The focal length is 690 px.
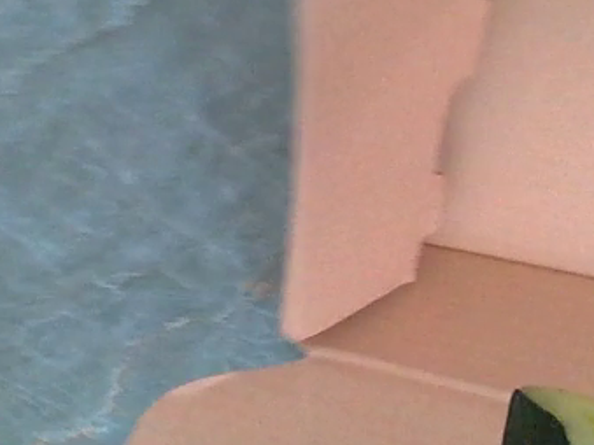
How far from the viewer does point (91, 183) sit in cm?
21.6

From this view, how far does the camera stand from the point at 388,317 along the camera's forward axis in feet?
0.60

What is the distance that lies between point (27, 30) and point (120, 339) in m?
0.14

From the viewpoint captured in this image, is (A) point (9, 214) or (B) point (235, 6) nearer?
(B) point (235, 6)

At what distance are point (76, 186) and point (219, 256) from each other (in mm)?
52

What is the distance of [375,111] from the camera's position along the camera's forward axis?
134mm

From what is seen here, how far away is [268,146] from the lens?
0.619 ft

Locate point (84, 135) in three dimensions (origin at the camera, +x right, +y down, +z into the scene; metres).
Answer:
(-0.064, -0.026, 0.203)

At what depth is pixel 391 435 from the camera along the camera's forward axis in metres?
0.17

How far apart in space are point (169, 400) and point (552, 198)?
109mm

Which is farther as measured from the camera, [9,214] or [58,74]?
[9,214]

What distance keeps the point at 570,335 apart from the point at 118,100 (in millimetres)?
136

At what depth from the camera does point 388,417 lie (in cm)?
17.3

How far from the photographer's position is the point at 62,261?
249 millimetres

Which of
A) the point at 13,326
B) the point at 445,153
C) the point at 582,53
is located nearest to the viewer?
the point at 582,53

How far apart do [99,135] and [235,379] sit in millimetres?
82

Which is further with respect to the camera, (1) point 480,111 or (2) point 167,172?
(2) point 167,172

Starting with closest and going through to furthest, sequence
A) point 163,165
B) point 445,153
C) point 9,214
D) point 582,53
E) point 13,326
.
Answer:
1. point 582,53
2. point 445,153
3. point 163,165
4. point 9,214
5. point 13,326

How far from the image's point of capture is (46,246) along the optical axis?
24.6 cm

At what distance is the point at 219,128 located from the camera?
7.43 inches

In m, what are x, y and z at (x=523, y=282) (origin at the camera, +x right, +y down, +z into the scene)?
(0.060, 0.016, 0.192)

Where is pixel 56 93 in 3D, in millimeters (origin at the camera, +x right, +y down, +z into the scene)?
(-70, -37, 193)

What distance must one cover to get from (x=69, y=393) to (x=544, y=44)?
0.26m
